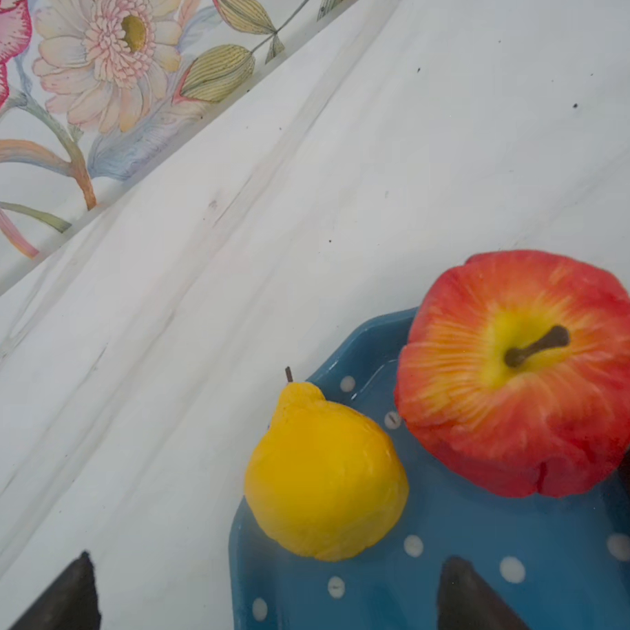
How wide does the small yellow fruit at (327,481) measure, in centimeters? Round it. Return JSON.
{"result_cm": 5}
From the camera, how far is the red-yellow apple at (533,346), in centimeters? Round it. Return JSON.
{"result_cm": 11}
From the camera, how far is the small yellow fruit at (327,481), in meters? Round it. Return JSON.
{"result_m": 0.14}
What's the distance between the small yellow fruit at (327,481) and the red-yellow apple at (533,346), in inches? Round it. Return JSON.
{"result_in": 3}
